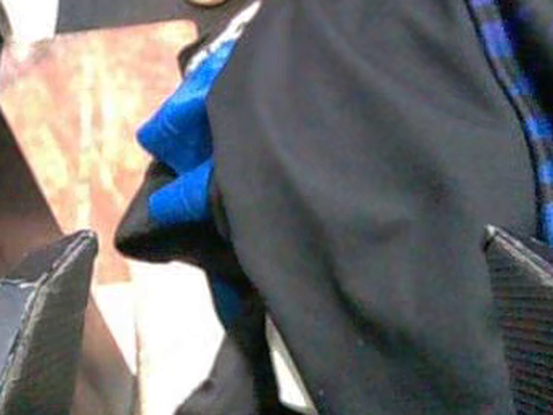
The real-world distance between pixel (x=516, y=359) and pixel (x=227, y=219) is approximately 5 inches.
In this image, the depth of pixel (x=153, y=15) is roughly 46 inches.
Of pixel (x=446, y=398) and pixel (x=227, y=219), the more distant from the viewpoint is pixel (x=227, y=219).
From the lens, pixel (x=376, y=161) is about 8 inches away.
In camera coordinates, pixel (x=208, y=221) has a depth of 11 inches.
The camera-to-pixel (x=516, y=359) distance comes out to 4 inches.
